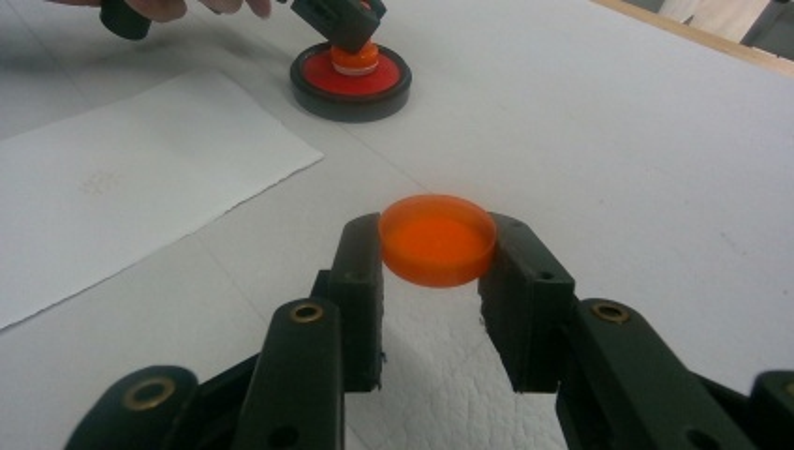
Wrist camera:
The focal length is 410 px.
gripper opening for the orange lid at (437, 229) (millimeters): 23
